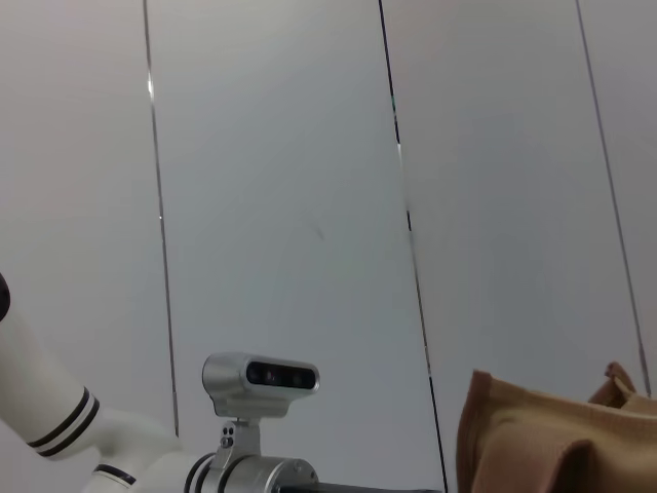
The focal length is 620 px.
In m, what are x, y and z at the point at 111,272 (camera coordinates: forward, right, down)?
(0.785, -0.281, 0.031)

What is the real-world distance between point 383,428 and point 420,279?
22.2 centimetres

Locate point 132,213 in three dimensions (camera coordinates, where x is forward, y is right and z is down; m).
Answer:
(0.803, -0.260, -0.045)

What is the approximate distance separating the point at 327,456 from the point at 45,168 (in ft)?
1.718

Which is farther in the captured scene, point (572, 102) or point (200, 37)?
point (200, 37)

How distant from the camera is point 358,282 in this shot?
905mm

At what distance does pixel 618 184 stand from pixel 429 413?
1.403 ft

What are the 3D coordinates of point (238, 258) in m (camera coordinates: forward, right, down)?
(0.845, -0.132, 0.014)

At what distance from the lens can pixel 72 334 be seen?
760 millimetres

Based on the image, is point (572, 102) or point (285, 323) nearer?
point (572, 102)

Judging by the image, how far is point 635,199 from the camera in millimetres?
640

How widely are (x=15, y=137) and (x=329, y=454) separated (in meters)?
0.574

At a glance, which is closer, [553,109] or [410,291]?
[553,109]

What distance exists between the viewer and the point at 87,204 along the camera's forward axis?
0.786 metres

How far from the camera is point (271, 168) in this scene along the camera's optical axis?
2.882 ft

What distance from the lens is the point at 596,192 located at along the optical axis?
26.63 inches

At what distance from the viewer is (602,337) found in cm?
68.3

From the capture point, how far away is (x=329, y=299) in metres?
0.886

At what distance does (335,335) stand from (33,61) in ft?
1.740

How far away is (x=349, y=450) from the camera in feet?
2.841

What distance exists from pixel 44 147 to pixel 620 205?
675 millimetres
